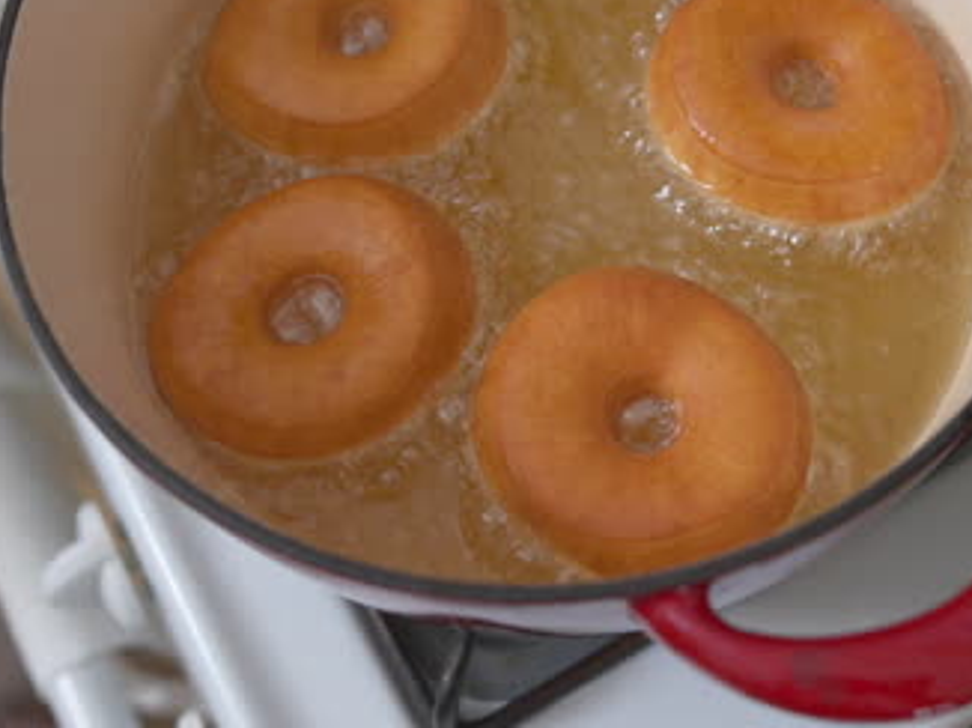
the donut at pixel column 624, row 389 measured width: 88 mm
